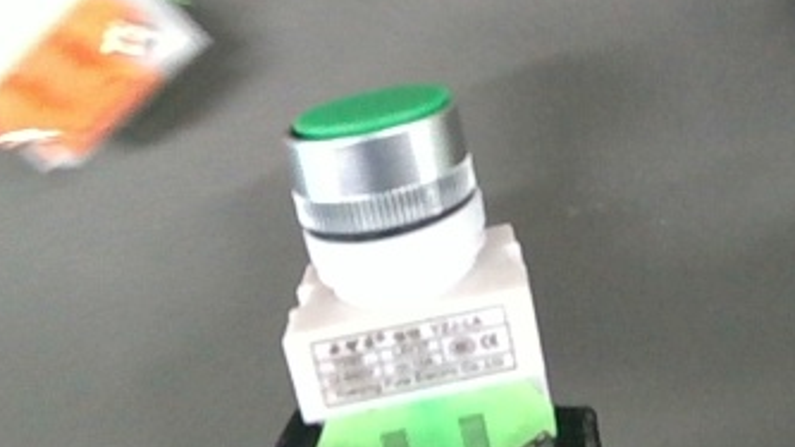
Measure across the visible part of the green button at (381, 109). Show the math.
Real size ~ 2.4 cm
Opposite edges: (295, 131), (450, 92)
Apparent size = sqrt((450 - 295)**2 + (131 - 92)**2) = 160 px
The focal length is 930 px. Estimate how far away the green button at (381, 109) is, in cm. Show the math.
Depth = focal length * real size / apparent size = 930 * 2.4 / 160 = 13.9 cm
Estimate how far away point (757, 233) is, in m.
0.214
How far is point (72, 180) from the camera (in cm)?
20.1
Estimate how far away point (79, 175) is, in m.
0.201
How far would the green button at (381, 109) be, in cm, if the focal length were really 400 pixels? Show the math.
Depth = focal length * real size / apparent size = 400 * 2.4 / 160 = 6.0 cm
